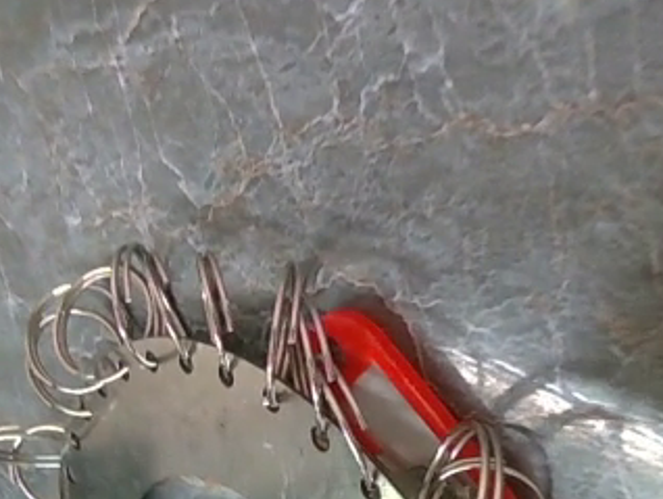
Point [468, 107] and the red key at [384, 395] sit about 4.7 centimeters from each other.
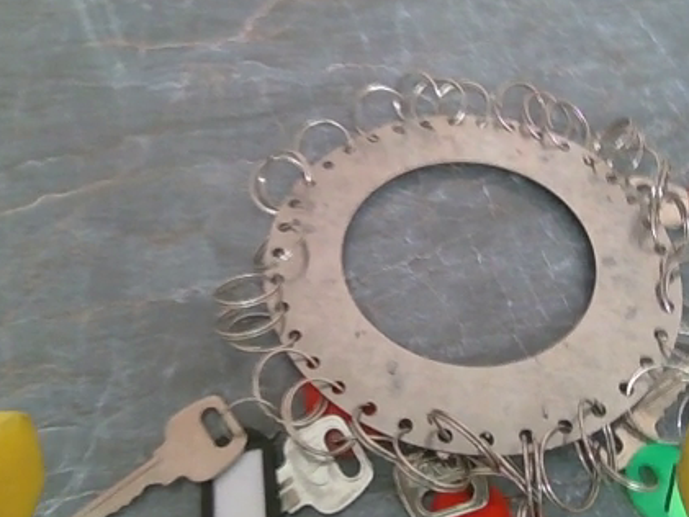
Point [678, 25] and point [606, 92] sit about 6.5 centimeters from each other.
